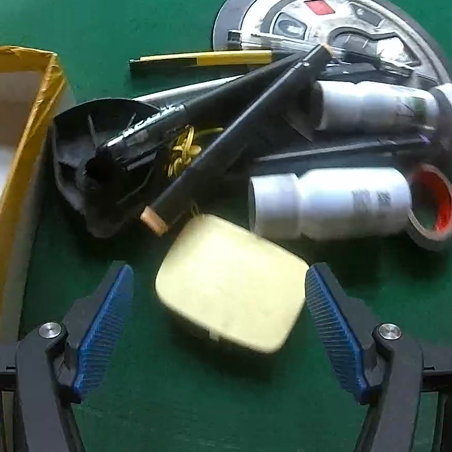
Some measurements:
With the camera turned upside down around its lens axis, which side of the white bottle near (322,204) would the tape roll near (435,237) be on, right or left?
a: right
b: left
b
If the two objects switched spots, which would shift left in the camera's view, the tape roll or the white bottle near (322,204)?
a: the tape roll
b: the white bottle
a
